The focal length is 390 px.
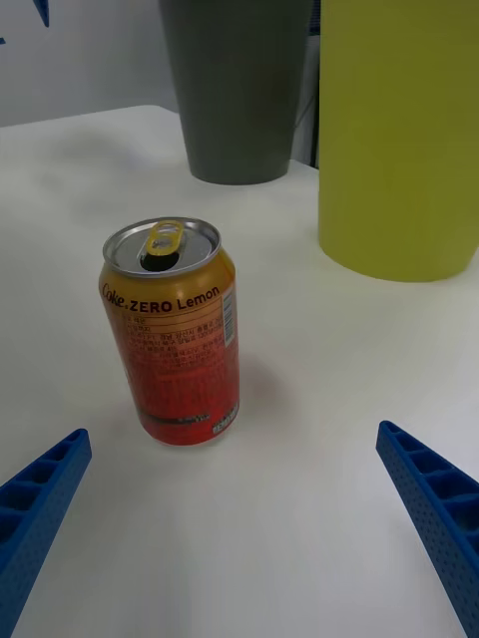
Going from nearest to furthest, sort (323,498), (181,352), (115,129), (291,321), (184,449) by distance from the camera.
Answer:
(181,352) → (323,498) → (184,449) → (291,321) → (115,129)

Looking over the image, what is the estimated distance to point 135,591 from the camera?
0.583 feet

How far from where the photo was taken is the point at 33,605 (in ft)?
0.569

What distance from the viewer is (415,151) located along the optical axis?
0.964ft

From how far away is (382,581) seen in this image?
0.181 m

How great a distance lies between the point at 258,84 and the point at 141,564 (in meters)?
0.517

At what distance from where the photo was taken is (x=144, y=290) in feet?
0.543

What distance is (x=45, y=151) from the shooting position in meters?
0.736

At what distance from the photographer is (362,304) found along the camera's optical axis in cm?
34.7

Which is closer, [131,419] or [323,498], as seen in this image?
[323,498]

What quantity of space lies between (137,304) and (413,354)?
0.728ft

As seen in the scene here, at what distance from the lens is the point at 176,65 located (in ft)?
1.669

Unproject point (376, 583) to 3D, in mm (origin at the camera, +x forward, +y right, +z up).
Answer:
(181, 66, -122)

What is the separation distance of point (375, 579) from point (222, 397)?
0.114m

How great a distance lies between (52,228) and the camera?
477 millimetres

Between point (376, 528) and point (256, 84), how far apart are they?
497mm

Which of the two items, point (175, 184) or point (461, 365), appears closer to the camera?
point (461, 365)

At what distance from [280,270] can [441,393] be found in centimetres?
18.9

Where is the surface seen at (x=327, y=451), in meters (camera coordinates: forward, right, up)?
(0.236, 0.056, -0.078)

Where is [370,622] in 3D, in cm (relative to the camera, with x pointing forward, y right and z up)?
(16.9, 5.9, -13.1)

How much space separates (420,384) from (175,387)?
17.7cm

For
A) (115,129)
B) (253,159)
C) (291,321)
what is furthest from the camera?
(115,129)
